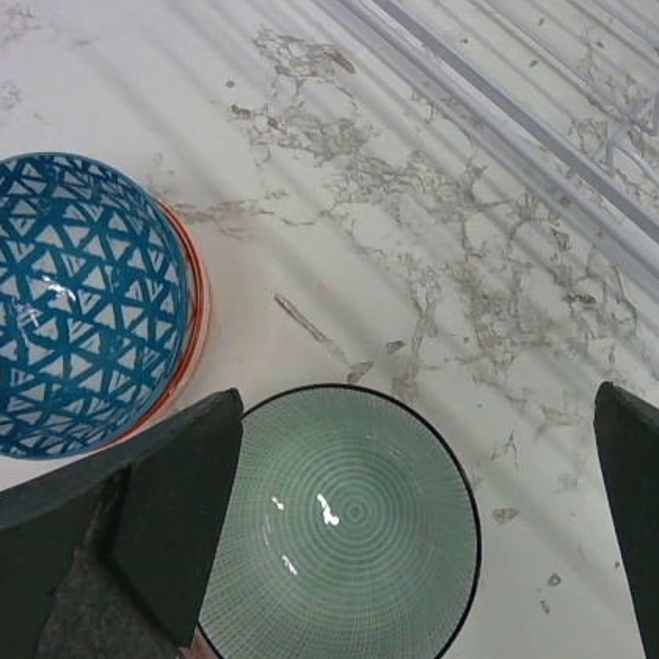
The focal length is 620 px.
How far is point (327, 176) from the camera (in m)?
0.308
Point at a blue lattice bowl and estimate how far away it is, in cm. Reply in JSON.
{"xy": [49, 276], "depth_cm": 27.7}
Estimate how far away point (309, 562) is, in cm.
25.8
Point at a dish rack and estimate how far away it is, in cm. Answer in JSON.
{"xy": [579, 61], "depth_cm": 30.0}
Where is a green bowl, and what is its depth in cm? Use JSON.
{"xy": [342, 584], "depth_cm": 25.7}
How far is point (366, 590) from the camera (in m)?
0.254
